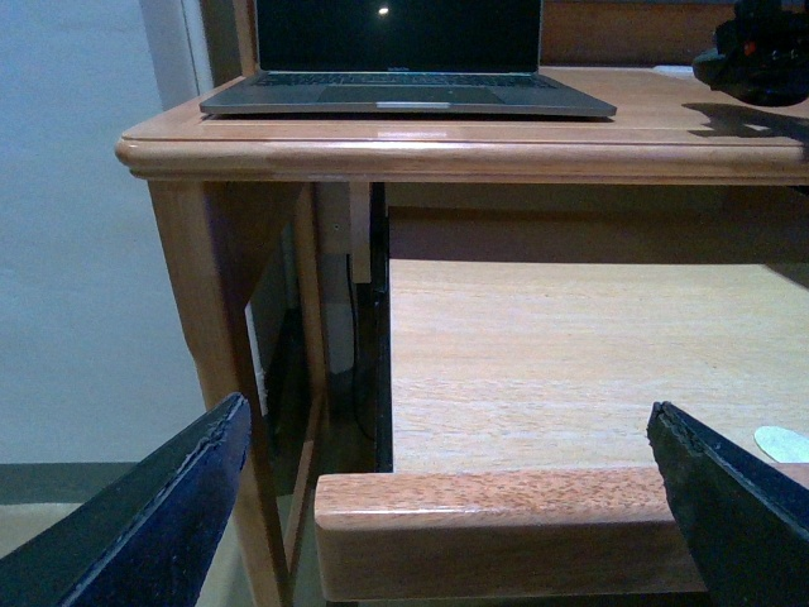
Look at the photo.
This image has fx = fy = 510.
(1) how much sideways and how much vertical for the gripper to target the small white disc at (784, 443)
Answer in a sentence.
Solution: For the TCP to aim directly at the small white disc at (784, 443), the required in-plane correction is 5.6 inches right and 3.0 inches down.
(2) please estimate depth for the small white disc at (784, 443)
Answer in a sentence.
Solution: From the viewpoint of this photo, the small white disc at (784, 443) is 7.8 inches away.
